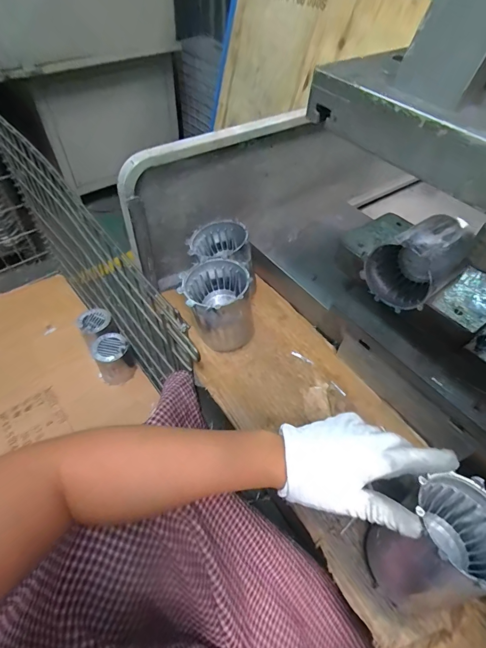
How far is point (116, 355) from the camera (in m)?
0.88
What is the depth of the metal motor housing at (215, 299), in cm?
53.1
